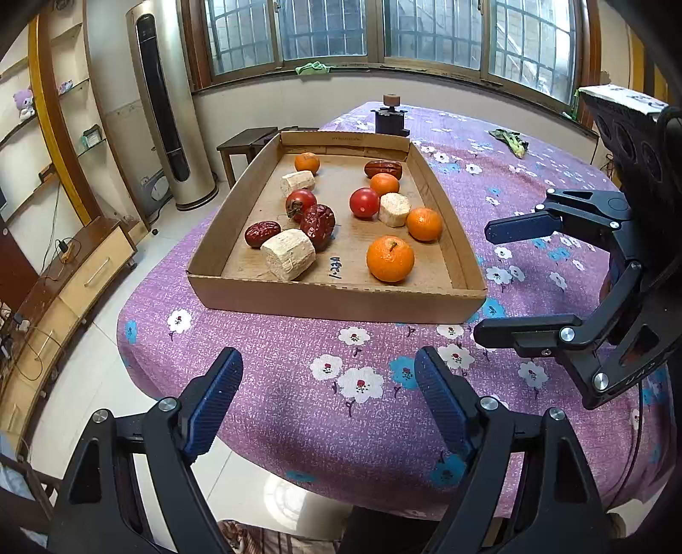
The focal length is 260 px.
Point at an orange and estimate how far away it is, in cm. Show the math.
Position in the image: (389, 255)
Edge pixels: (373, 242), (406, 275)
Apparent size = √((406 - 373)² + (275 - 242)²) = 47 px
Real size ≈ 3.4 cm
Depth = focal length · real size / apparent size = 260 · 3.4 / 47 = 18.8 cm
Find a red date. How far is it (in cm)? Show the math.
Position in the image: (259, 231)
Edge pixels: (246, 243), (275, 221)
Apparent size = √((275 - 246)² + (243 - 221)²) = 36 px
Real size ≈ 3.1 cm
Depth = focal length · real size / apparent size = 260 · 3.1 / 36 = 22.4 cm
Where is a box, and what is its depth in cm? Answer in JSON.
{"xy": [429, 291], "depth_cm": 14.8}
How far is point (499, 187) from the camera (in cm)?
32.0
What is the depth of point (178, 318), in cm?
18.4
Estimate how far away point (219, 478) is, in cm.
66.5
